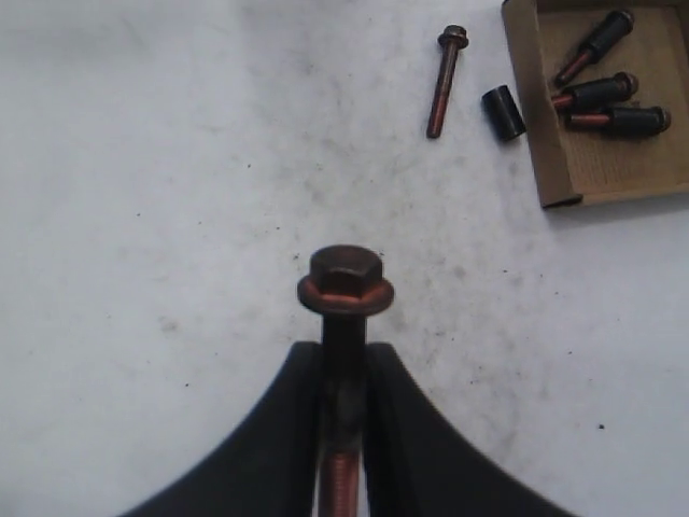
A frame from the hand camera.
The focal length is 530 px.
[request] Depth-wise, which is further back, the spot at pixel [638, 57] or the spot at pixel [27, 442]?
[reply] spot at pixel [638, 57]
[request] Camera distance of the spot at pixel [491, 388]? (in centimeters)
[reply] 33.5
[request] Is distance camera to the spot at pixel [250, 57] smaller than 10 cm?
[reply] no
[request] What's the z-distance of the spot at pixel [291, 480] from the camera? (in centimeters)
[reply] 6.7
[request] Work out how far the spot at pixel [257, 26] is from the camera's viewpoint. (in centimeters)
[reply] 33.6
[request] Camera distance of the spot at pixel [574, 68]? (in centimeters)
[reply] 36.6
[request] Next, the distance between the spot at pixel [291, 480] and the spot at pixel [257, 26]. (in centimeters)
[reply] 31.8
